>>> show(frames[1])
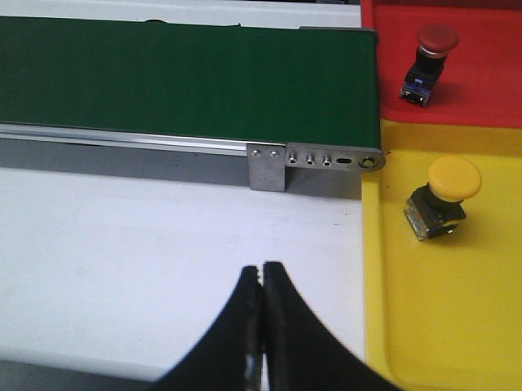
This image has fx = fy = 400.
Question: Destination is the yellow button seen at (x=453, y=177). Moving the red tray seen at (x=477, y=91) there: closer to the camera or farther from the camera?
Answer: Closer

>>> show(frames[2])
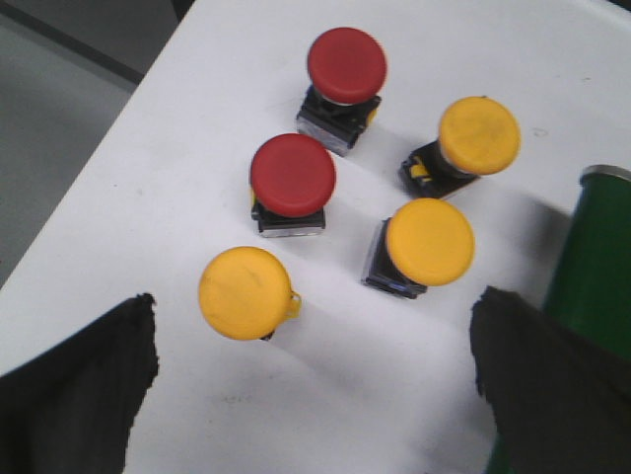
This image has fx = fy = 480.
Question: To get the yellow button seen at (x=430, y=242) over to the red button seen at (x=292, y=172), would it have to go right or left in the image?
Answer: Left

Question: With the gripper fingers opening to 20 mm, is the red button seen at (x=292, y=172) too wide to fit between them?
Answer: Yes

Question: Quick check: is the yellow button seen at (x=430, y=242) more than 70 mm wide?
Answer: No

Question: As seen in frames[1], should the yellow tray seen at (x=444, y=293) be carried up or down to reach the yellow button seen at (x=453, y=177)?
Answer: Up

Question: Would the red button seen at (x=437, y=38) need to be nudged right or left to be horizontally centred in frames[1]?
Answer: Left

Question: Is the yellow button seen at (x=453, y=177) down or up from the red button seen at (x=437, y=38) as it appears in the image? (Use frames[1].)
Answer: Down

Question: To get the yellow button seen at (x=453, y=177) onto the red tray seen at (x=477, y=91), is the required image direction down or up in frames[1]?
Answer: Up

